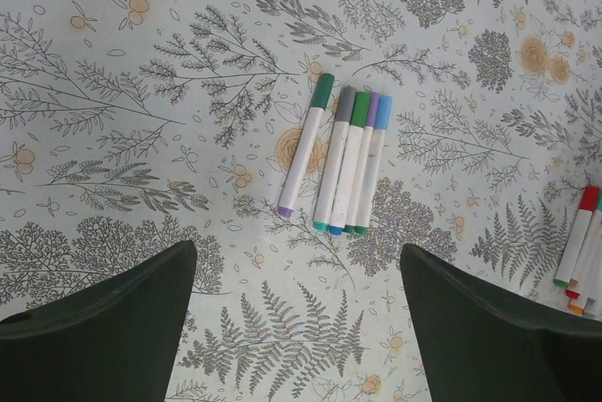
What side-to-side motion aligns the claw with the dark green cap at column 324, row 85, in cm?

Right 1.8 centimeters.

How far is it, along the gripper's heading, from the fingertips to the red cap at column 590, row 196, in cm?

Around 19.0 centimeters.

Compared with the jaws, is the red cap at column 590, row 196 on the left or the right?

Right.

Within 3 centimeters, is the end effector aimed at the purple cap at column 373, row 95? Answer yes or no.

No.

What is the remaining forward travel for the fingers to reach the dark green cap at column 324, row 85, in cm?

Around 18.3 centimeters.

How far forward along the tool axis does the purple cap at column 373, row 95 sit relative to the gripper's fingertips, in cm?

Around 18.9 centimeters.

